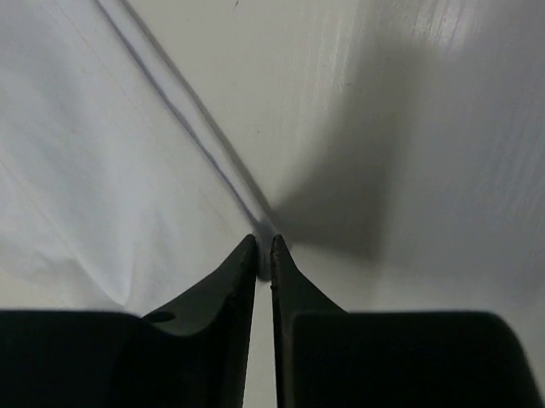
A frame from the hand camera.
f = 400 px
(1) Guess how far the point at (518, 165) is from the lens. (in cm) No need to be exact.
Solution: 10 cm.
(2) How far apart, point to point, are the point at (450, 61) and the point at (384, 163)? (in cm) No need to be exact.
Solution: 3 cm.
(3) Between the point at (384, 253) and the point at (450, 61), which is further from where the shot was taken?
Solution: The point at (384, 253).
(4) Where along the depth axis is the point at (176, 144), counting from the camera? (in cm) No need to be exact.
Solution: 16 cm.
(5) Between the point at (9, 314) and the point at (384, 163), which is further from where the shot was taken?
Solution: The point at (384, 163).
(6) Give me the range from the camera to the point at (531, 348). (in cm) No need to be exact.
Solution: 13 cm.
(7) What's the 3D distance the point at (531, 348) to the point at (384, 253)? (in cm) No need to be exact.
Solution: 6 cm.
